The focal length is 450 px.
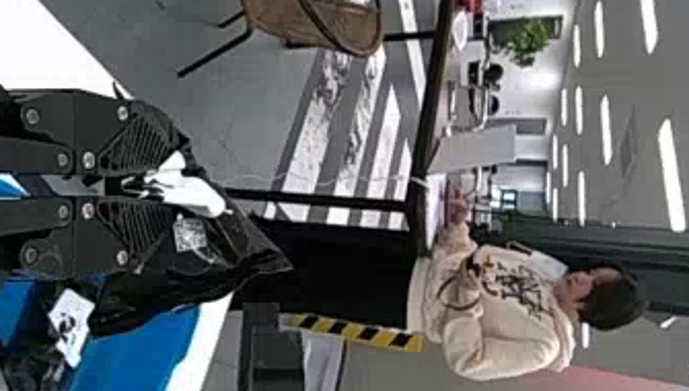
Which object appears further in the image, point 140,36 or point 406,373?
point 406,373

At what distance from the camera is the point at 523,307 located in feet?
4.743

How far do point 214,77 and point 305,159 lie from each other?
975mm

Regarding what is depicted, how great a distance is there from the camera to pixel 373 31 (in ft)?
5.036

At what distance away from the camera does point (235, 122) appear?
6.693 ft

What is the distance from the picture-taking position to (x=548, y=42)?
30.526 ft

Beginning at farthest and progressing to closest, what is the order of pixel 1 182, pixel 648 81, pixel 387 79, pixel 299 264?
pixel 648 81 → pixel 387 79 → pixel 299 264 → pixel 1 182

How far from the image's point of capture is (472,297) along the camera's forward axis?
142.5 centimetres

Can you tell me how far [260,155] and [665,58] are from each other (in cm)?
489.4

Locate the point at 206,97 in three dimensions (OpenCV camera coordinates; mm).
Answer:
(-582, -413, 1834)

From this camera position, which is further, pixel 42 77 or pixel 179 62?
pixel 179 62

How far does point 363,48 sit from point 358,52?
62 mm

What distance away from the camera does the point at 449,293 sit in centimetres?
146.8

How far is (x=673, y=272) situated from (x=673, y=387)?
2.588ft

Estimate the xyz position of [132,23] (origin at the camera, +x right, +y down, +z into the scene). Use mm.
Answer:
(-713, -579, 1435)

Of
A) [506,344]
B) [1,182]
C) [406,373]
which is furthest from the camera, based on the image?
[406,373]

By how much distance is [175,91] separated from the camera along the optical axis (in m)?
1.652

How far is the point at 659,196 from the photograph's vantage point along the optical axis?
16.078 feet

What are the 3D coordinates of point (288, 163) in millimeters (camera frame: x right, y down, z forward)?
(-326, -186, 2569)

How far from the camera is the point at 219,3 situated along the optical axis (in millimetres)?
1876

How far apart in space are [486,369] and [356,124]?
258.2cm

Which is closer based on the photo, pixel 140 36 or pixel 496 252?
pixel 140 36

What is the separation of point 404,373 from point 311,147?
1.427 meters
